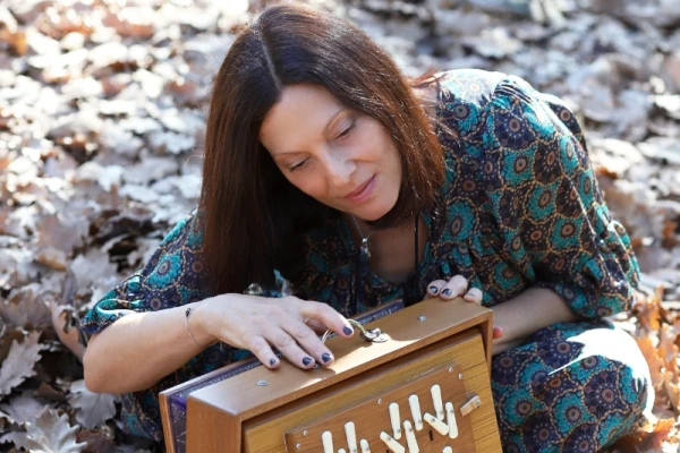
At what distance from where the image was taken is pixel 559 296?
2365 millimetres

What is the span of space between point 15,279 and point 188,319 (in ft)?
3.40

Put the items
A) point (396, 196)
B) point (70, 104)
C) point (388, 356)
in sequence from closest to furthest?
point (388, 356) → point (396, 196) → point (70, 104)

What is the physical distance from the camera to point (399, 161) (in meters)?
2.07

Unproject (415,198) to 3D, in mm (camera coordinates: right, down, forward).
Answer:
(166, -61, 2131)

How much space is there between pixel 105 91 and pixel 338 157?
2.00 meters

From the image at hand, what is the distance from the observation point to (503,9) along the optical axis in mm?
4871

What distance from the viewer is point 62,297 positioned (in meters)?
2.76

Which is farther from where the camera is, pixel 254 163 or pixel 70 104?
pixel 70 104

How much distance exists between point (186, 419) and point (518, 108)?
3.38 feet

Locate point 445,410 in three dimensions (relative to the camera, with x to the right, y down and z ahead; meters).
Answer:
(0.20, 0.35, 1.83)

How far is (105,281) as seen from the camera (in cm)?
278

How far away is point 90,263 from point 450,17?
248cm

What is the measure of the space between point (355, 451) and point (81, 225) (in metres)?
1.58

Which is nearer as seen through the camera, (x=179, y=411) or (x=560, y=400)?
(x=179, y=411)

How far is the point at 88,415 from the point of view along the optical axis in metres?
2.40

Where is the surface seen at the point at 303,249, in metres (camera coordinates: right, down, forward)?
(-0.09, 0.06, 2.34)

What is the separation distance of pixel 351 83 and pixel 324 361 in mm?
580

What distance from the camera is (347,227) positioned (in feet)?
7.61

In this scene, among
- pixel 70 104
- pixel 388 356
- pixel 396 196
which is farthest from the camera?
pixel 70 104

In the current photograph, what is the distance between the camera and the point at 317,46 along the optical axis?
6.41 feet

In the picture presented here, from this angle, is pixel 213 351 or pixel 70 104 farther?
pixel 70 104

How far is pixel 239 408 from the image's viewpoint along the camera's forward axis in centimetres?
158
